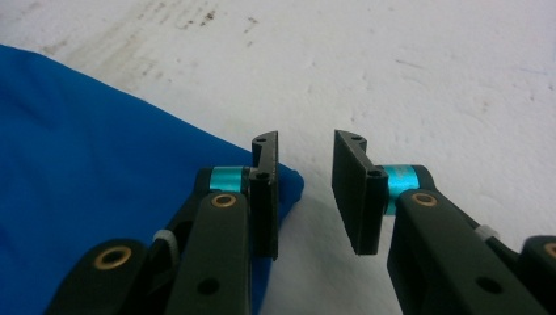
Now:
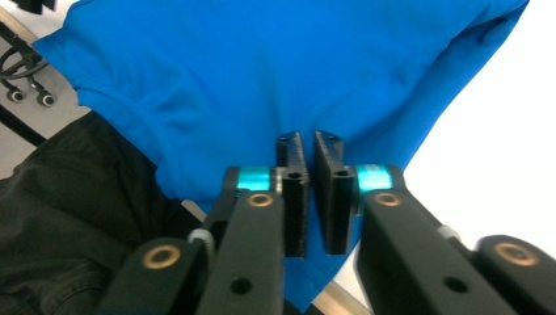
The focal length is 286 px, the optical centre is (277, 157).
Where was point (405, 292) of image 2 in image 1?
on the gripper
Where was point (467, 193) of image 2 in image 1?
out of view
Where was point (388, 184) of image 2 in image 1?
on the gripper
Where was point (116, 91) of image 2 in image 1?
out of view
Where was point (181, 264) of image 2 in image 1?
on the gripper
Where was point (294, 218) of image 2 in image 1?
on the gripper
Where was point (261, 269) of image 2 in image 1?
on the gripper
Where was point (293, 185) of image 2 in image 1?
on the gripper
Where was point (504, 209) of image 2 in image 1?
out of view
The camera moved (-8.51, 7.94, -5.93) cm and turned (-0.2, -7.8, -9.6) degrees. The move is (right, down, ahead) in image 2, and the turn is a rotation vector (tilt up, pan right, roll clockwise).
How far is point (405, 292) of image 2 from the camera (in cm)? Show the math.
Same point in image 1: it moves with the camera, so can't triangulate
Depth ≈ 5.2 cm
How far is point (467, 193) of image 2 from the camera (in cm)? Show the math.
Same point in image 1: out of view, so can't triangulate
Depth ≈ 20.2 cm
